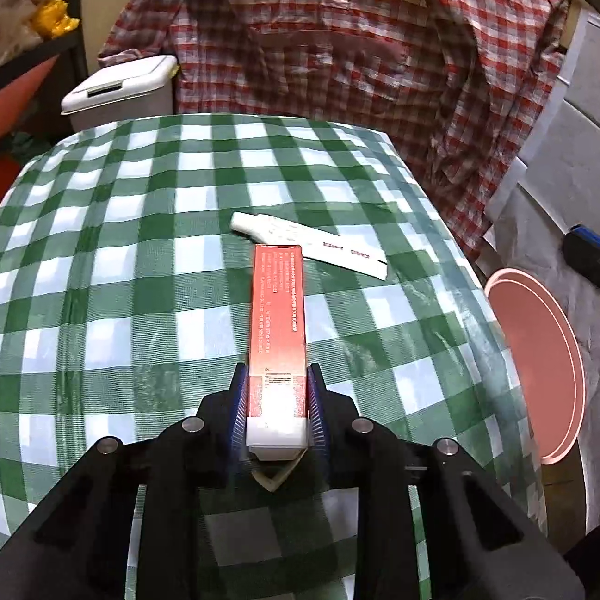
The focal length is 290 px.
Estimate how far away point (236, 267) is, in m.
0.182
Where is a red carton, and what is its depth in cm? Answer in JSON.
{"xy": [277, 408], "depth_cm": 11.2}
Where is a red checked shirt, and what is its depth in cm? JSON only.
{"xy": [405, 81], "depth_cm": 37.0}
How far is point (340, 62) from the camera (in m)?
0.398
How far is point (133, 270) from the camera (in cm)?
17.0
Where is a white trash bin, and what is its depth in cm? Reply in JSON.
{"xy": [133, 89], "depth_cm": 31.0}
